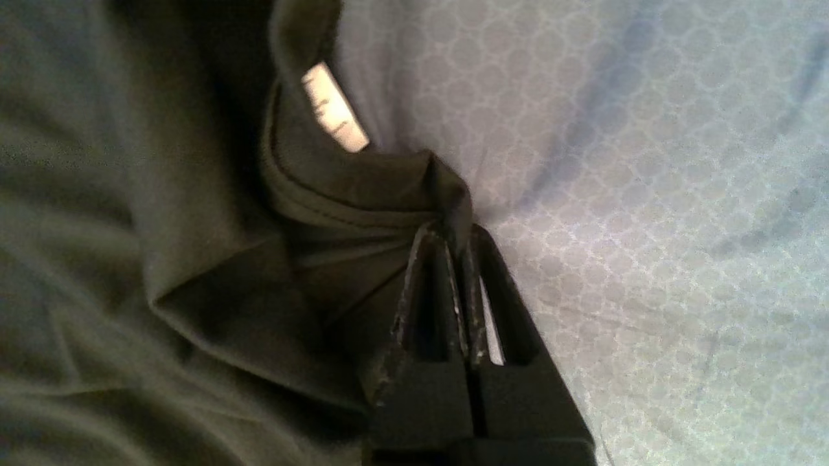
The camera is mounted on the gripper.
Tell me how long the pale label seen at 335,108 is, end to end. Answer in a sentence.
Judging from the image, the pale label seen at 335,108 is about 23 millimeters long.
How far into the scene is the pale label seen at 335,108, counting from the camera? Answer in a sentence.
The pale label seen at 335,108 sits 105 millimeters from the camera.
